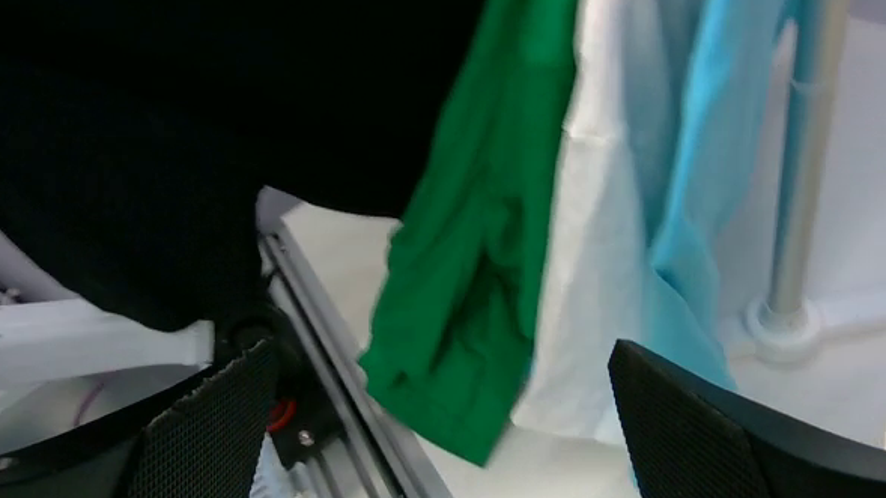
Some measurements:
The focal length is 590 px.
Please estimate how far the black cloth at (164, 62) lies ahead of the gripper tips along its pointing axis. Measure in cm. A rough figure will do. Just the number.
25
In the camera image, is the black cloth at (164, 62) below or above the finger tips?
above
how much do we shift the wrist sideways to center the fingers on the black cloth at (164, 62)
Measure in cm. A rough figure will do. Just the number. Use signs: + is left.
+17
